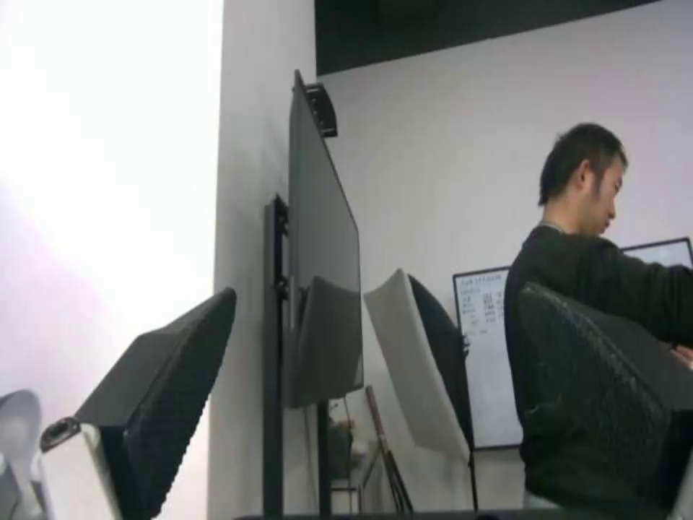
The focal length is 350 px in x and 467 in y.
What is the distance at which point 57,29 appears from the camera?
103.6 cm

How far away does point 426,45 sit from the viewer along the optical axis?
3009 mm

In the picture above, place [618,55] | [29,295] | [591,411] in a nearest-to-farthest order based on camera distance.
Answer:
[591,411]
[29,295]
[618,55]

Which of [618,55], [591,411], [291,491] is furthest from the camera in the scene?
[618,55]

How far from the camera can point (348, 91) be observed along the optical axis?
3.153 metres

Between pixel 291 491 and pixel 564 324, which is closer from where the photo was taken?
pixel 564 324

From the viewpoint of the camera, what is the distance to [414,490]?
2765 millimetres

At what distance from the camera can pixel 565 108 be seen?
8.334ft

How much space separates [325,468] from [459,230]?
1.745 metres

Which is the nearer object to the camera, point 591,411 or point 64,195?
point 591,411

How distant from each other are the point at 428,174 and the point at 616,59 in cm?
141.3

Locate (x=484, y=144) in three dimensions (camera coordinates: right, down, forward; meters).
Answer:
(1.029, -0.662, 2.693)

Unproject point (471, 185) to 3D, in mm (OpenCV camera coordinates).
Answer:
(926, -422, 2670)

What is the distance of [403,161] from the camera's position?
2.887 metres

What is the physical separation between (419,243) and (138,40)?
6.969 feet

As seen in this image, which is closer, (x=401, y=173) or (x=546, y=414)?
(x=546, y=414)

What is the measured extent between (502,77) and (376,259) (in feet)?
4.727

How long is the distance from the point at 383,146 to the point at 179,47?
2.185 meters

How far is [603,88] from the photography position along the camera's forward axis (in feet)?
8.145

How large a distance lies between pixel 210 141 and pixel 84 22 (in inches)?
21.25

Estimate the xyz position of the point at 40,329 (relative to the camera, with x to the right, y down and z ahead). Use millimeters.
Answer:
(-754, 127, 855)

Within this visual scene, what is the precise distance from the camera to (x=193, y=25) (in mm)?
932

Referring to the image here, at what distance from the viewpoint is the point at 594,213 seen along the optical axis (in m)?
1.029
